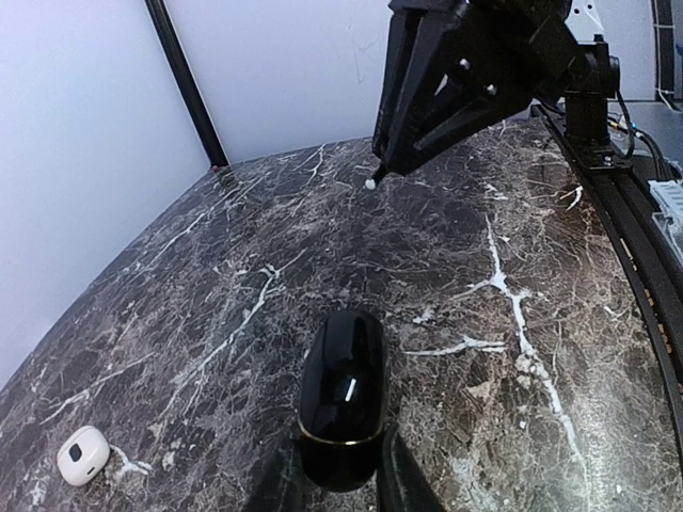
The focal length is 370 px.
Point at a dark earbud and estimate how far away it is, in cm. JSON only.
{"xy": [343, 408], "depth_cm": 7.8}
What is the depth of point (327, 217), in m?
0.448
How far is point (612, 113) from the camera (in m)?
0.451
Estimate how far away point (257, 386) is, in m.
0.262
